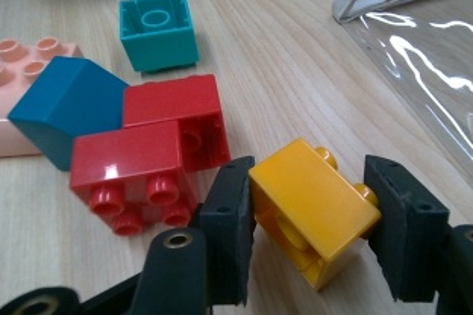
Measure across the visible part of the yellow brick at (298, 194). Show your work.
Physical span: about 2.7 cm
Opposite edges: (264, 161), (350, 246)
Span in the image = sqrt((350 - 264)^2 + (246 - 161)^2) = 121 px
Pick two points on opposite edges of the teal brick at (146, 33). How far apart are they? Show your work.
Physical span: about 3.2 cm
Opposite edges: (120, 38), (193, 27)
Span in the image = sqrt((193 - 120)^2 + (38 - 27)^2) = 74 px
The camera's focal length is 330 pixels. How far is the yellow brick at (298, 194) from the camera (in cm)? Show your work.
Distance = focal length * physical span / span in the image = 330 * 2.7 / 121 = 7.4 cm
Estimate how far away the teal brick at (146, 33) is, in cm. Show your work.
Distance = focal length * physical span / span in the image = 330 * 3.2 / 74 = 14.3 cm
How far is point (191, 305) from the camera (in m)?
0.049
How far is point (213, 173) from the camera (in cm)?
13.0
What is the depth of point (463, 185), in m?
0.129
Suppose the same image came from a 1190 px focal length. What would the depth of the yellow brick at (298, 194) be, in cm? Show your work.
Distance = focal length * physical span / span in the image = 1190 * 2.7 / 121 = 26.6 cm
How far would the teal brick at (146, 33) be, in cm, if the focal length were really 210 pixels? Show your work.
Distance = focal length * physical span / span in the image = 210 * 3.2 / 74 = 9.1 cm
